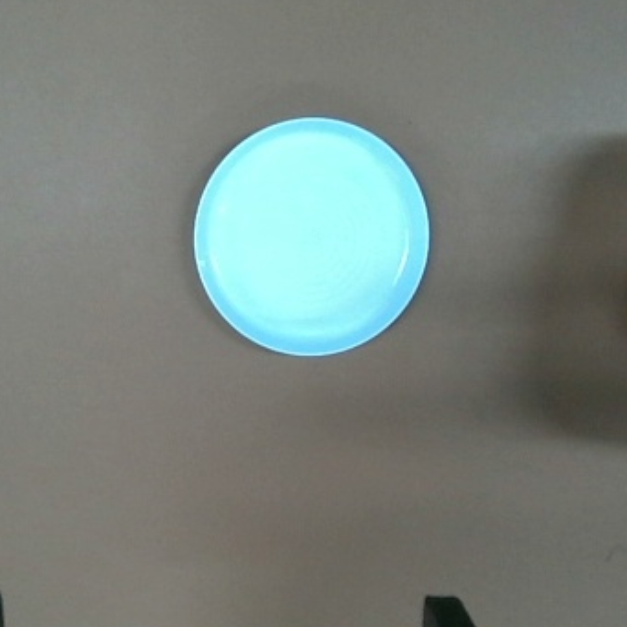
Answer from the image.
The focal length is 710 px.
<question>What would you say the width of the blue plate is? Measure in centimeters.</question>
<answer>18.6cm.</answer>
